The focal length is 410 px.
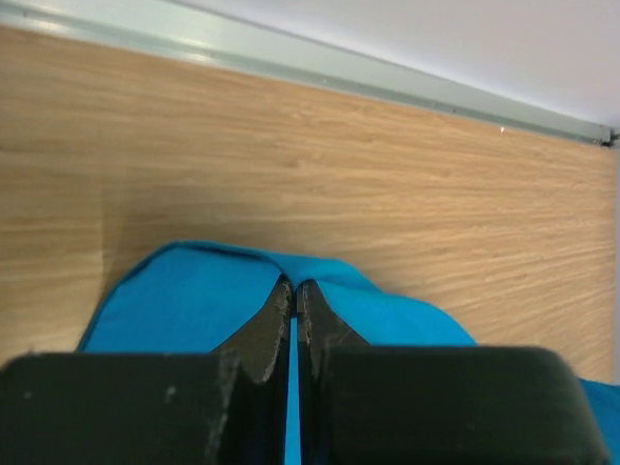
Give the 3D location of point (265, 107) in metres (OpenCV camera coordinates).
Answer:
(-0.027, -0.076, 0.251)

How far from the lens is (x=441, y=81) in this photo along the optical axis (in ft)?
1.174

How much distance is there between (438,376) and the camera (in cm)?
3.3

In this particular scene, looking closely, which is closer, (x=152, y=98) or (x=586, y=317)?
(x=152, y=98)

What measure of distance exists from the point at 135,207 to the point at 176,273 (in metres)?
0.039

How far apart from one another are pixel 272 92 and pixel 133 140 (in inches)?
3.56

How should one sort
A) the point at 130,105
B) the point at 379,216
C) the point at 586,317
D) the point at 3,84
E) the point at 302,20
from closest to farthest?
the point at 3,84, the point at 130,105, the point at 302,20, the point at 379,216, the point at 586,317

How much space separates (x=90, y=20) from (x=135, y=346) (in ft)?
0.519

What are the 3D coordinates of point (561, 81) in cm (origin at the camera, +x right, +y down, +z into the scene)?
(24.8, -14.9, 40.5)

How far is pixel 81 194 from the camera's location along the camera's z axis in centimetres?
19.2

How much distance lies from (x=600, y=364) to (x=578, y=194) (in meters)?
0.262

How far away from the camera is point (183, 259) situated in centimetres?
21.8

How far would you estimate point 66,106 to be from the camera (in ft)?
0.616

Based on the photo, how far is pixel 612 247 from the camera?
61.8 cm

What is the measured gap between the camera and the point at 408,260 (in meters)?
0.335

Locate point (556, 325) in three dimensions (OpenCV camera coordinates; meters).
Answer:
(0.303, 0.115, 0.507)

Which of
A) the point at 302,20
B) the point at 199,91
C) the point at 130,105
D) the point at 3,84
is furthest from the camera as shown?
the point at 302,20

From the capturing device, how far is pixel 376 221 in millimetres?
311

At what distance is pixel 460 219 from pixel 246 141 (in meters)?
0.223

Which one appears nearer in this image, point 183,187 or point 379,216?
point 183,187

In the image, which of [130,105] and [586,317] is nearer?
[130,105]

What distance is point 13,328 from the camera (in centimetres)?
17.7

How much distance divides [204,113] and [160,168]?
0.041 meters
